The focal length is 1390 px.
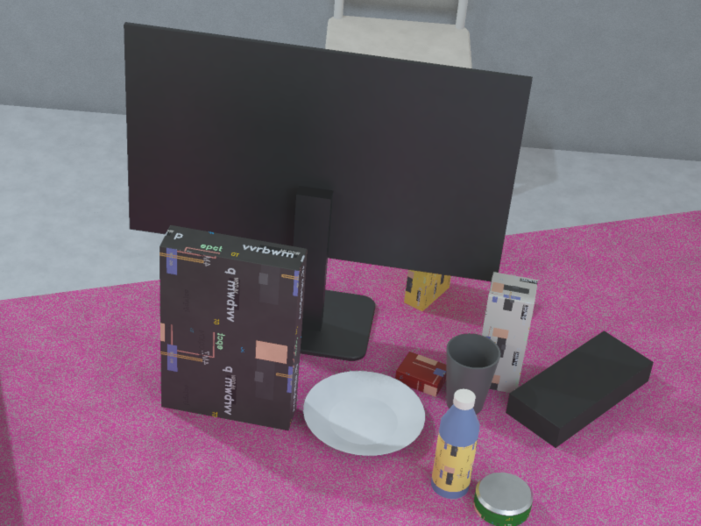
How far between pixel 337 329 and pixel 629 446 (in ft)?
1.701

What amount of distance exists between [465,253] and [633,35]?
7.815 ft

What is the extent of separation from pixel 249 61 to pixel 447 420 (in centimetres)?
60.7

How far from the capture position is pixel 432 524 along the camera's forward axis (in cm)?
201.9

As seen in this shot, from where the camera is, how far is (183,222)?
2270 millimetres

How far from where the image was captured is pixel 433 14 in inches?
171.96

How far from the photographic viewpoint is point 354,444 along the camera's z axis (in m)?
2.132

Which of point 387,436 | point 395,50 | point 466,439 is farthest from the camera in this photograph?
point 395,50

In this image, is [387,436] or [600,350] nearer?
[387,436]

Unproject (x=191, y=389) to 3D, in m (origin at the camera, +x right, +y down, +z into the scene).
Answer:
(-0.245, 0.195, 2.138)

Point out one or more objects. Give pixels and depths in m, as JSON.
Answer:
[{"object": "box", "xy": [509, 325], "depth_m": 2.178}, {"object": "bottle", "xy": [456, 447], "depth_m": 1.999}]

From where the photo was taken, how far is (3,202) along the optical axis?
4180 millimetres

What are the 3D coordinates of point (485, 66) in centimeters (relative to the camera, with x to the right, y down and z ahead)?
(43.7, -63.5, 447.2)

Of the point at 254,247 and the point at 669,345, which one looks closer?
the point at 254,247

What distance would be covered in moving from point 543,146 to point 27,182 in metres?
1.691

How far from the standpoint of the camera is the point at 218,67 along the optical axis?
6.850 feet

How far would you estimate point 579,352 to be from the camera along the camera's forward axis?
7.496ft

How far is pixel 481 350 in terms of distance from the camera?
86.80 inches
